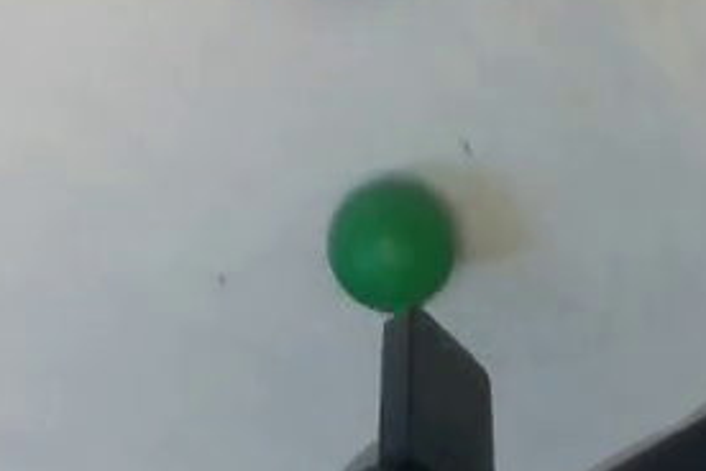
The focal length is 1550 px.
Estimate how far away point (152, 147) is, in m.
0.53
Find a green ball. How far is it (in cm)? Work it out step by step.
Position in the image: (392, 239)
Opposite edges: (344, 291), (442, 193)
Span in the image = √((442 − 344)² + (291 − 193)²) = 139 px
True span ≈ 4.6 cm
Depth = focal length × true span / span in the image = 1550 × 4.6 / 139 = 51.3 cm
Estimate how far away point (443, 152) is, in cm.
51.3
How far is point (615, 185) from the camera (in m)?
0.51
